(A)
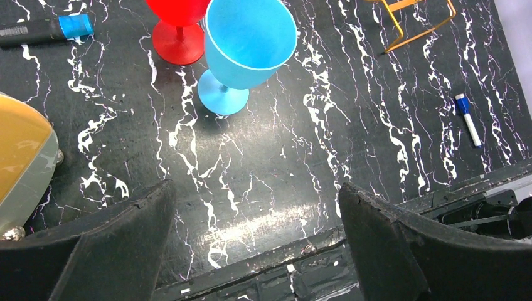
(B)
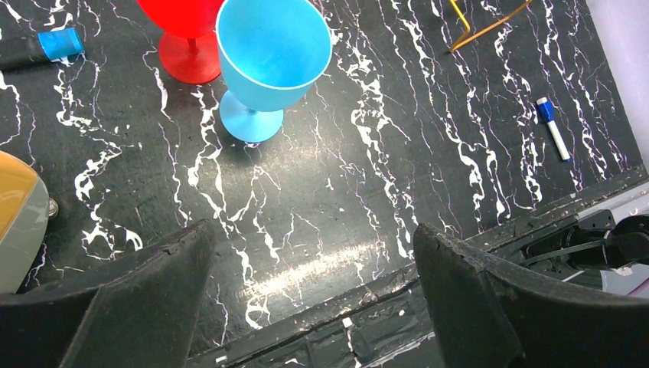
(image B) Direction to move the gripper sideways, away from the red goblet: right.
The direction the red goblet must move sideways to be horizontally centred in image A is right.
